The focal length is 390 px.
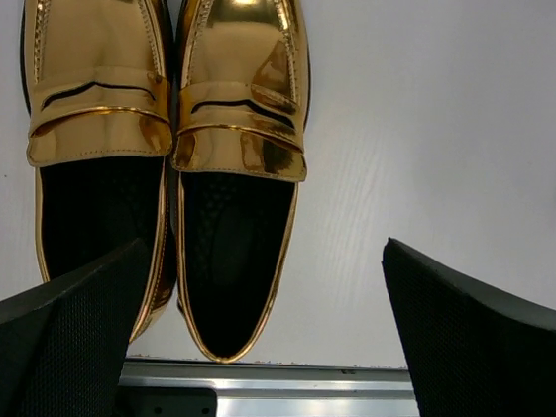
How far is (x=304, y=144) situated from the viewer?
311mm

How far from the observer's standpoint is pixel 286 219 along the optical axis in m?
0.250

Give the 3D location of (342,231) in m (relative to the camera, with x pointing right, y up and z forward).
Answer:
(0.055, -0.019, 0.332)

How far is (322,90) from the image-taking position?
0.305 meters

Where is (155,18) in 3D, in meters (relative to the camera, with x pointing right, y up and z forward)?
(-0.075, 0.116, 0.233)

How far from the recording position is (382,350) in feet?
1.196

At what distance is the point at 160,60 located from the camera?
0.768 ft

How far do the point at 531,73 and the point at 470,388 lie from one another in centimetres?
34.2

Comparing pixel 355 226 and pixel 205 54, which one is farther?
pixel 355 226

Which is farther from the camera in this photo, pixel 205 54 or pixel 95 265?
pixel 205 54

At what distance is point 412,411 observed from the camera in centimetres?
38.6

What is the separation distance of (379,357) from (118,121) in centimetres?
30.4

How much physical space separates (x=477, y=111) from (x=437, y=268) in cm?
26.9

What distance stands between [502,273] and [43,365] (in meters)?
0.395

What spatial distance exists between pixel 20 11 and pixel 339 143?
246 mm

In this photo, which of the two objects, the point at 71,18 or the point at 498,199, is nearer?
the point at 71,18

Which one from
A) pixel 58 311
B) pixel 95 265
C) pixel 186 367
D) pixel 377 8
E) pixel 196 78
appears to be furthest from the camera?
pixel 186 367

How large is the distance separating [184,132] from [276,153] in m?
0.055

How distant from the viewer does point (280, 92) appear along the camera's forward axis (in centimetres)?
24.3

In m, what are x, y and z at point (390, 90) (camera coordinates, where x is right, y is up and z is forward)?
(0.092, 0.096, 0.315)

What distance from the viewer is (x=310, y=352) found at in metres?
0.351

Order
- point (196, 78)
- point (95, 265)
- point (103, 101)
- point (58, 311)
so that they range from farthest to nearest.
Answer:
point (196, 78) > point (103, 101) > point (95, 265) > point (58, 311)

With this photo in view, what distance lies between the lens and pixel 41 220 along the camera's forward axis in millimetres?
218
